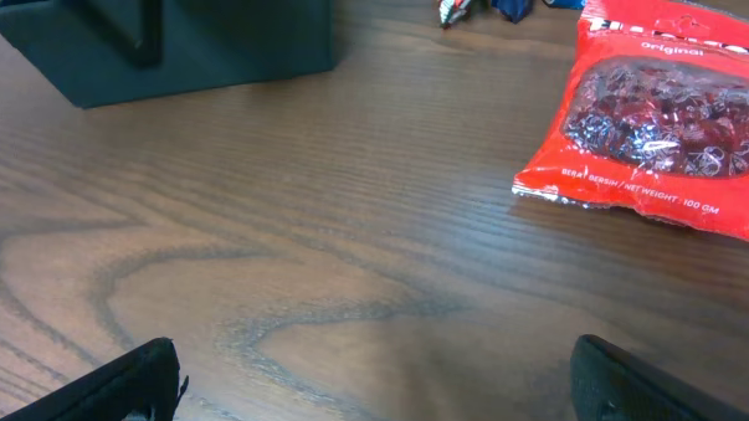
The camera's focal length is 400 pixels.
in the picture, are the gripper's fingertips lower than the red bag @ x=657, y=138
yes
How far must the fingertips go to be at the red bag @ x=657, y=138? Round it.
around 7 inches
